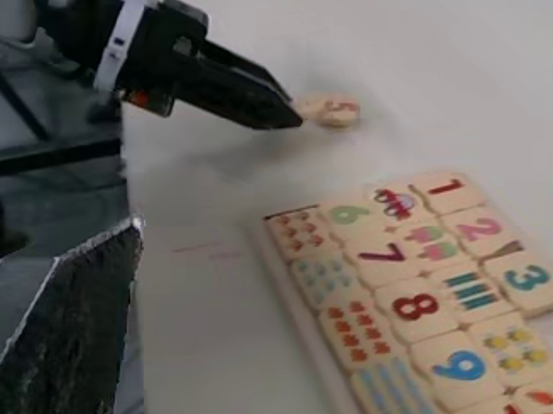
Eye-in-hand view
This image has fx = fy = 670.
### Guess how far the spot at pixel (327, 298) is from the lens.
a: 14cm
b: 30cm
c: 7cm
b

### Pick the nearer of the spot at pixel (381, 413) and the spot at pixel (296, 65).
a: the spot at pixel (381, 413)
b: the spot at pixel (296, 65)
a

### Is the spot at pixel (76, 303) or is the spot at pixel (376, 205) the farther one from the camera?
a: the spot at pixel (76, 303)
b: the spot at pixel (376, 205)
b

